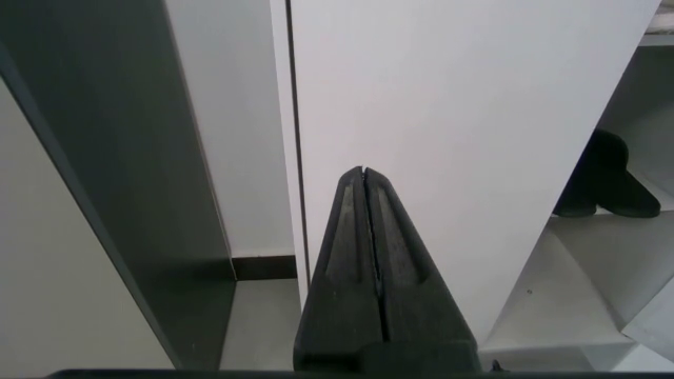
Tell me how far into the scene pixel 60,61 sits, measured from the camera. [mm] I'd say 297 millimeters.
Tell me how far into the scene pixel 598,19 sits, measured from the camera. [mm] I'd say 267 millimeters.
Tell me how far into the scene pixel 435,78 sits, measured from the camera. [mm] I'd say 295 millimeters.
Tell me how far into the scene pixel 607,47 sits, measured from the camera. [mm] I'd say 280 millimeters.
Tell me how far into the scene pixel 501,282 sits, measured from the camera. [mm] I'd say 458 millimeters.
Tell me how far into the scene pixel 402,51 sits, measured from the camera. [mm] I'd say 280 millimeters.
